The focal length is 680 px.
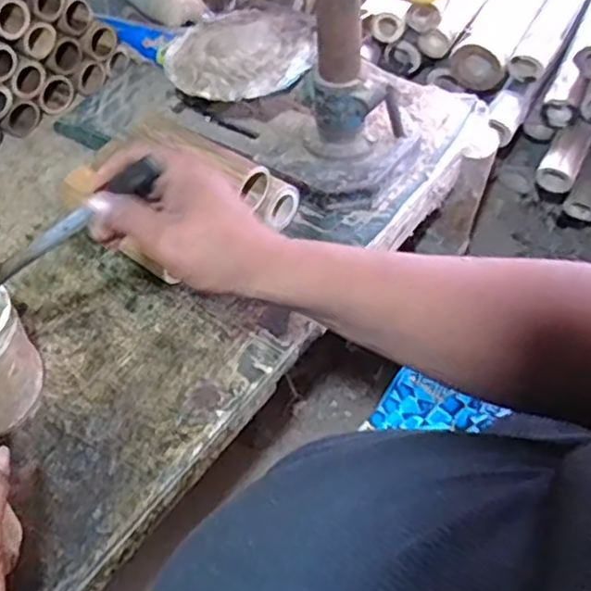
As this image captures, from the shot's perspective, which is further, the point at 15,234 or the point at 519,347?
the point at 15,234

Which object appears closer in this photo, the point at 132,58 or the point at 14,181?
the point at 14,181

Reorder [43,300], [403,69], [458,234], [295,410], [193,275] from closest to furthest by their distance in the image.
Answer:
[193,275]
[43,300]
[458,234]
[403,69]
[295,410]

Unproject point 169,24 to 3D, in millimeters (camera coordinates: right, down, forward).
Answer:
(-200, -434, 1028)

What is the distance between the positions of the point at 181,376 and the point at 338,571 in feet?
1.08

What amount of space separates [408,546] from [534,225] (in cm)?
87.2

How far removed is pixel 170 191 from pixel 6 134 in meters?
0.58

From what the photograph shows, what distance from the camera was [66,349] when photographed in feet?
2.18

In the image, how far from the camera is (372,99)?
72.3 cm

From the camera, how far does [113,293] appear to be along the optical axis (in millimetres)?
707

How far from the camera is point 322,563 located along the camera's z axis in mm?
356

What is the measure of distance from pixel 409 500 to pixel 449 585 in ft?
0.18

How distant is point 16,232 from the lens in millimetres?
772

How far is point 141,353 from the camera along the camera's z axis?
66.3cm

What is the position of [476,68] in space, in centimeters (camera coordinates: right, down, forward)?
(25.9, -32.9, 97.7)

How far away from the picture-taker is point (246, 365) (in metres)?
0.66

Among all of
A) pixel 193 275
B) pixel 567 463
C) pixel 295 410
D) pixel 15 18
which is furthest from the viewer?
pixel 295 410

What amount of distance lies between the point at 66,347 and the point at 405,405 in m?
0.34

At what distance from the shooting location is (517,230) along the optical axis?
1116mm

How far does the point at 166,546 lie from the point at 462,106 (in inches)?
30.58

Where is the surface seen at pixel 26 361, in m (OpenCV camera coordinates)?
(-0.238, 0.058, 0.592)

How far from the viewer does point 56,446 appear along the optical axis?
1.987 feet
